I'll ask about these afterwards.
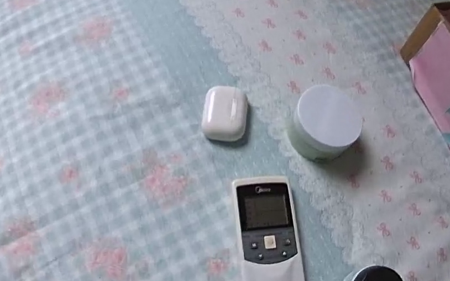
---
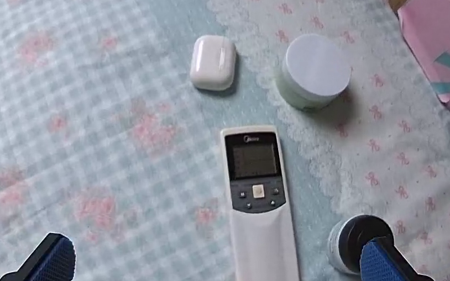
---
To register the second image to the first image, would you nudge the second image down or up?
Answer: Down
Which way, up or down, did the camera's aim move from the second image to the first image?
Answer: Up
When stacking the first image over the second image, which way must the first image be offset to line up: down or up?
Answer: Up
